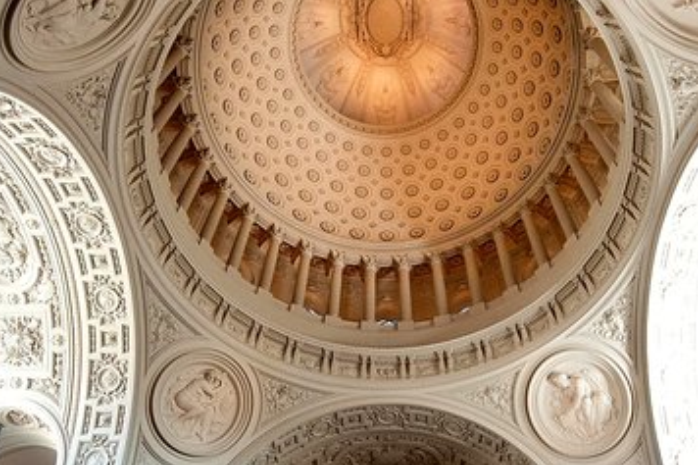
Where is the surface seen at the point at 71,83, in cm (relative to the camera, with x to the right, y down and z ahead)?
(-494, -264, 1353)

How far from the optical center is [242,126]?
19.4 metres

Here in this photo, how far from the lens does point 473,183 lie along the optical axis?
20133 mm

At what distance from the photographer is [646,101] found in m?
14.4

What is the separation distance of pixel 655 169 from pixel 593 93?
10.0 feet

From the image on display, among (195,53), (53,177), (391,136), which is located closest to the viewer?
(53,177)

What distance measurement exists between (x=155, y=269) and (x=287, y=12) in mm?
7801

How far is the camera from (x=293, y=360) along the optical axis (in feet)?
57.7

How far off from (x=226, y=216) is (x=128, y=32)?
660cm

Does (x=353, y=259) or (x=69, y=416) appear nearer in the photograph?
(x=69, y=416)

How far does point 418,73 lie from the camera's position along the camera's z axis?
20969mm

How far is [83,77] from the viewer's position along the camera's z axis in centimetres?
1356

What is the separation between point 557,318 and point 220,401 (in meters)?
7.98

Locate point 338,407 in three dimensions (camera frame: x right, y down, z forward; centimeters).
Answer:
(-25, 416, 1741)

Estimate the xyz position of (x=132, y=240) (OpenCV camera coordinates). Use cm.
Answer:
(-454, 18, 1568)

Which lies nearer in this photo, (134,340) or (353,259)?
(134,340)

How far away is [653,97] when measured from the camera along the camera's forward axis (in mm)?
13863

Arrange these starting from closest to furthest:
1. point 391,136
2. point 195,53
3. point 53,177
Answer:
point 53,177 < point 195,53 < point 391,136

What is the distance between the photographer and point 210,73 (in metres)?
18.5

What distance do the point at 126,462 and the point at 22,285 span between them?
4328 mm

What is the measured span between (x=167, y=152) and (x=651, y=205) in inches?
417

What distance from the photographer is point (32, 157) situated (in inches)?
566
